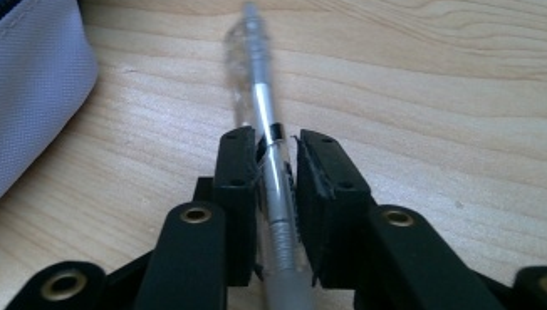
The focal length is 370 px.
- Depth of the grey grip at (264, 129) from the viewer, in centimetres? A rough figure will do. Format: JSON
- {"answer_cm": 10}
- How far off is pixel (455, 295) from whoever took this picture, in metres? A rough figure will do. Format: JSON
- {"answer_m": 0.05}
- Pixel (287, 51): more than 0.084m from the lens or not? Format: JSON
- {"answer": true}
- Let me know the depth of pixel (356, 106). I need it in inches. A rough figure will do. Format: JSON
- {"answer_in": 5}
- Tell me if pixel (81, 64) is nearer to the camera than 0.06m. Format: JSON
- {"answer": false}
